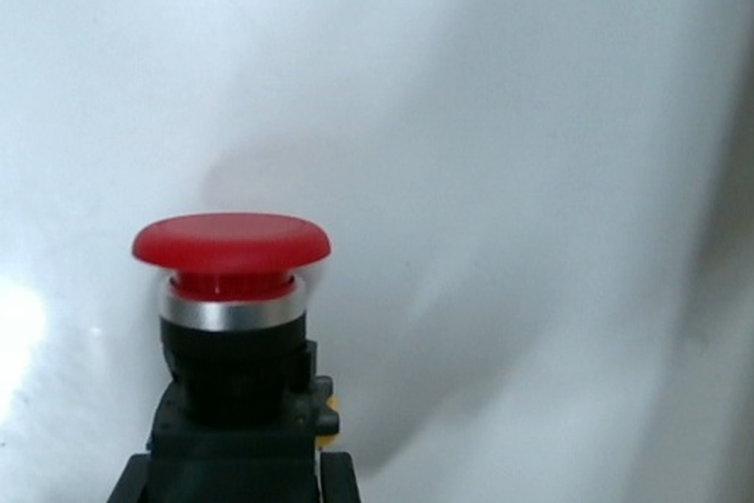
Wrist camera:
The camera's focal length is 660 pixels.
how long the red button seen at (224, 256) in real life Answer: roughly 3.7 centimetres
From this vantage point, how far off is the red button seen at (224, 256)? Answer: roughly 12.4 centimetres
